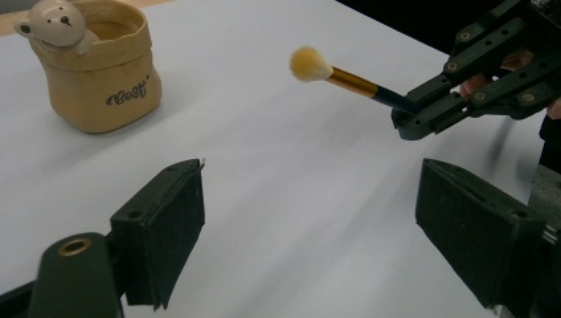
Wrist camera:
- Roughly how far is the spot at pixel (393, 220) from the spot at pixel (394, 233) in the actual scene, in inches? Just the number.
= 0.5
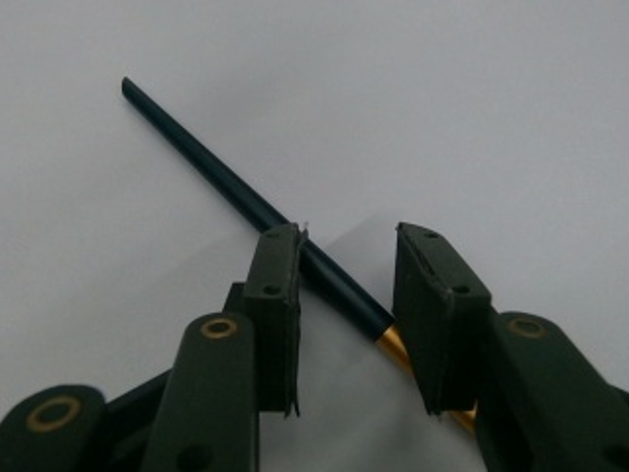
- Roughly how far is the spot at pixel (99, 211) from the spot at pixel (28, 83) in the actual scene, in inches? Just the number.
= 2.2
